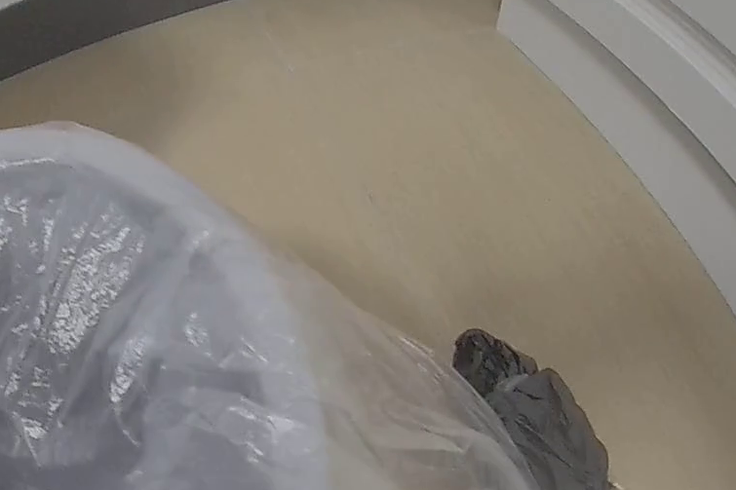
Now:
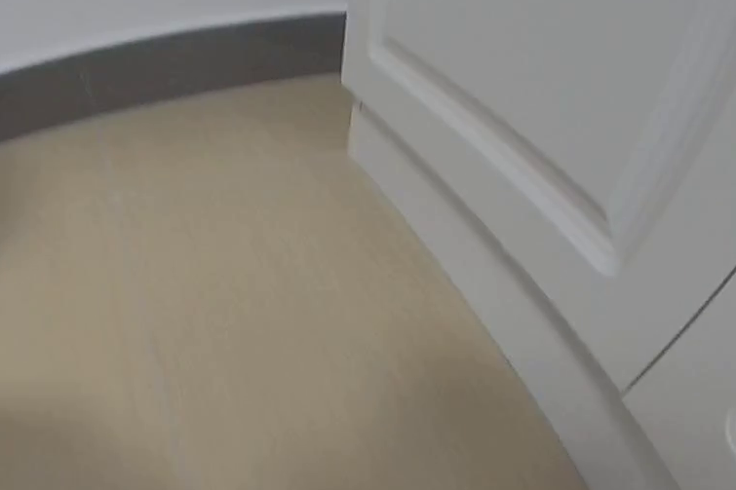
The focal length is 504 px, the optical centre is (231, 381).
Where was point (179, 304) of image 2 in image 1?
[381, 157]
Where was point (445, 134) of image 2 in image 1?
[614, 14]
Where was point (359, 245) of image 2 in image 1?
[527, 110]
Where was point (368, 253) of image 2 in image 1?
[536, 118]
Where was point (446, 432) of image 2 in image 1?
[627, 267]
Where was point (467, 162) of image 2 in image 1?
[637, 38]
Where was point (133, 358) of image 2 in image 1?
[350, 203]
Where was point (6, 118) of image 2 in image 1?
[153, 0]
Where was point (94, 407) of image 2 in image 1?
[324, 245]
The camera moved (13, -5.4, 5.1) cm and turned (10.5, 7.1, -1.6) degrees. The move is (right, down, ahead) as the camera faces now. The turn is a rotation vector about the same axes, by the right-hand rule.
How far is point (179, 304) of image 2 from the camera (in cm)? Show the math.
Match in image 1: (381, 157)
Lens distortion: too large to triangulate
Depth: about 42.3 cm
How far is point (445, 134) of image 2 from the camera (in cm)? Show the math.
Match in image 1: (614, 14)
Lens distortion: too large to triangulate
Depth: about 34.3 cm
